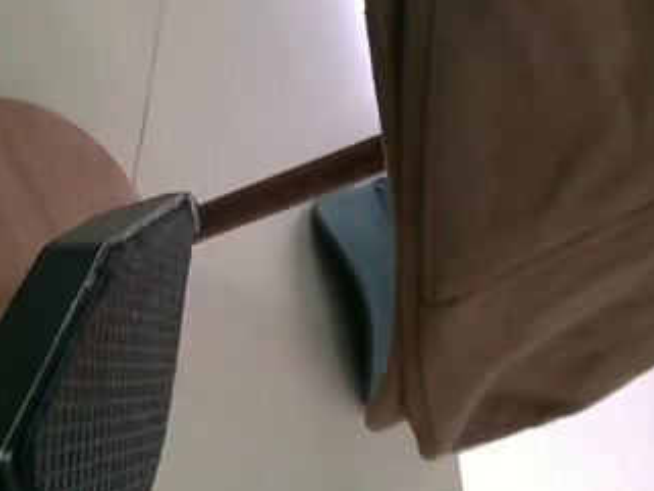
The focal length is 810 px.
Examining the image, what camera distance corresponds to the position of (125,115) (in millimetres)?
400

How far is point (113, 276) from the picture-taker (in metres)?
0.074

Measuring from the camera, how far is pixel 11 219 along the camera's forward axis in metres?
0.298

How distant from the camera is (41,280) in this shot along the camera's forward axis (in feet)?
0.242

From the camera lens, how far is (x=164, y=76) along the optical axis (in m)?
0.443

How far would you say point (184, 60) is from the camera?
471mm

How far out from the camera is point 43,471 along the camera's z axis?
62mm

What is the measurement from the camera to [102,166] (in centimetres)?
35.2
